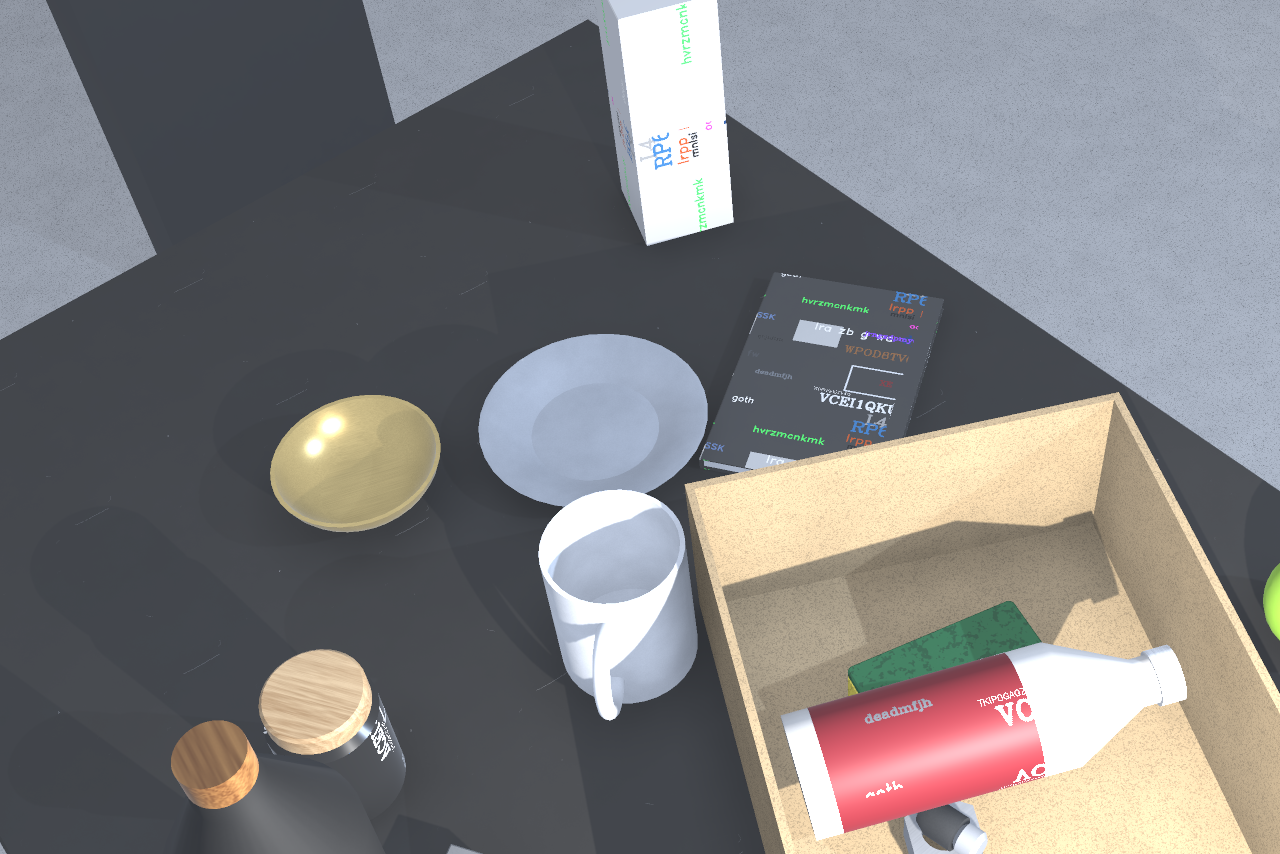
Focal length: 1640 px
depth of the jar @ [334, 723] 88.6 centimeters.
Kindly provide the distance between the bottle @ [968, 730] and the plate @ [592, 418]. 39.6 centimeters.
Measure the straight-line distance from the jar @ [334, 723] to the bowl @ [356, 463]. 28.3 centimeters.
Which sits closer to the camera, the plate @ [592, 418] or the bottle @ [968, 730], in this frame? The bottle.
